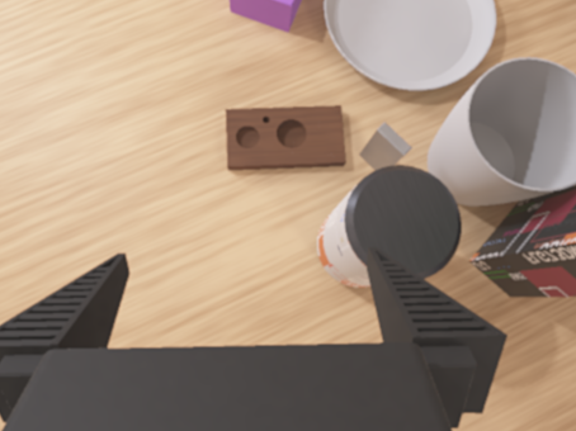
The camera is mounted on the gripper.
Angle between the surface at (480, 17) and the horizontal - 35°
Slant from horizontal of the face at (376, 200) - 0°
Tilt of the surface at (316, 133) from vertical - 90°
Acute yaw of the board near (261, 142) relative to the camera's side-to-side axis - 3°
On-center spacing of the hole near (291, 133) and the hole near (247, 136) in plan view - 1.4 inches
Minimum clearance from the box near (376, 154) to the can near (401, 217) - 1.2 inches
